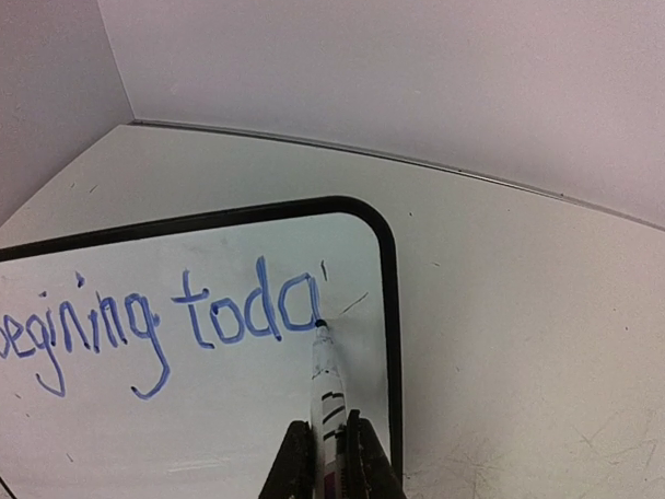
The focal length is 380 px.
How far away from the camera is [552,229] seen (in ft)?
1.304

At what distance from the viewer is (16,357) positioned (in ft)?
0.496

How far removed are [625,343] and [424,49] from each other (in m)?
0.408

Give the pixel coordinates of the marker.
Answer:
(323,379)

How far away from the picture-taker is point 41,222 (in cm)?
48.2

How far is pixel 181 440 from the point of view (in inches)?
6.31

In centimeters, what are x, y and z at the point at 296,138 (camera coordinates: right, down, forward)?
(-5.9, -18.4, 60.5)

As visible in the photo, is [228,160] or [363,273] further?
[228,160]

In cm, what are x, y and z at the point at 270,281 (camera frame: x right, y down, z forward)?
(-2.3, 1.2, 14.0)

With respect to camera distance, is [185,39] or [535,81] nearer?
[535,81]

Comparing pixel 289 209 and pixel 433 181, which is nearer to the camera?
pixel 289 209

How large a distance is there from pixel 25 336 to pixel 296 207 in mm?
160

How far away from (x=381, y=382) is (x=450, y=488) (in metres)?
0.153

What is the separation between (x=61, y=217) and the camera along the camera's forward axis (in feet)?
1.595

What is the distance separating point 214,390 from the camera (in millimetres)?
152

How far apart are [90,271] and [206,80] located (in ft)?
1.858

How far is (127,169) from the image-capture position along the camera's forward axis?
55.9cm

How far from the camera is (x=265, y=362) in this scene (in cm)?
14.8
